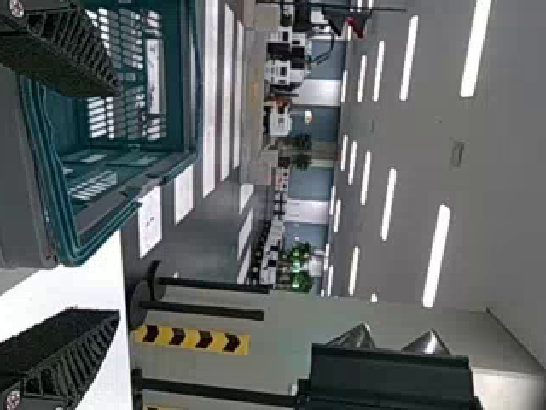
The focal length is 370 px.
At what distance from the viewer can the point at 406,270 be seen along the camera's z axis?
5249mm

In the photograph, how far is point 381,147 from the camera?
7.43 meters

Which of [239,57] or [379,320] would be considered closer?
[379,320]

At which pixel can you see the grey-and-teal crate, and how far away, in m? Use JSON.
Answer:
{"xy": [5, 161], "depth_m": 0.184}

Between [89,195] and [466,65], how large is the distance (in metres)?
4.39

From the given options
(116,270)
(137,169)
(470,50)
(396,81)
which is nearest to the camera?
(137,169)

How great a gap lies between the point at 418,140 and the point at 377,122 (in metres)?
2.87

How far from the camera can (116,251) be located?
60.6cm

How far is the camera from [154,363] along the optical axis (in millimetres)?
2600

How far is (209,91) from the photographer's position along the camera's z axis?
4.02 metres

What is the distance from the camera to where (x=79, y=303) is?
50.4 centimetres

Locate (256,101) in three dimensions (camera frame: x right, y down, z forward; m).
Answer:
(-0.317, -1.993, 7.117)

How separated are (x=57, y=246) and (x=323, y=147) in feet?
38.58

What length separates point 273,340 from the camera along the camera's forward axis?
99.89 inches

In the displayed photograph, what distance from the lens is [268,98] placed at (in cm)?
909.9

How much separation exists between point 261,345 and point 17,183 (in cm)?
250.6

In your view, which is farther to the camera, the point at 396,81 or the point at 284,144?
the point at 284,144

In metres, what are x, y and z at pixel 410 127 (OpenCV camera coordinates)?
(2.080, -1.182, 5.690)
